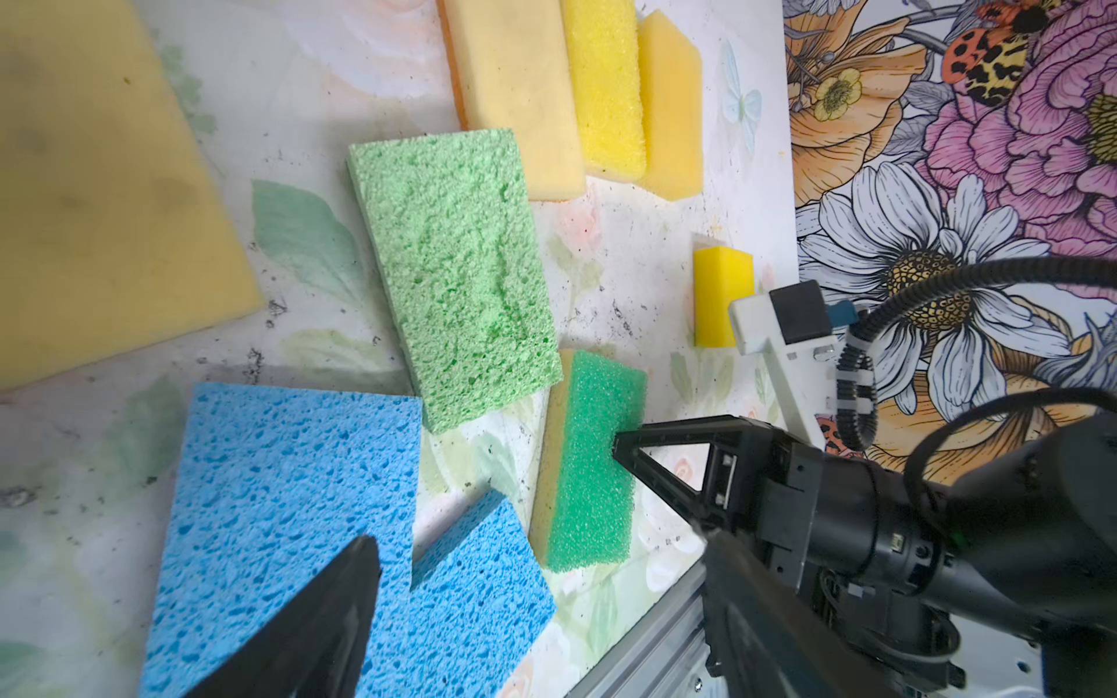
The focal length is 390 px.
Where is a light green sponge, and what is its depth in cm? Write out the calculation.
Position in the image: (461, 271)
Opposite edges: (385, 293), (538, 248)
Size in pixels = √((538 − 385)² + (293 − 248)²) = 159 px
True size ≈ 7.0 cm
Depth = focal length × true size ÷ size in pixels = 390 × 7.0 ÷ 159 = 17.2 cm
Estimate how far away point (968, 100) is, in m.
0.480
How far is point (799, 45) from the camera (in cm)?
60.1
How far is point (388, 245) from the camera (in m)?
0.156
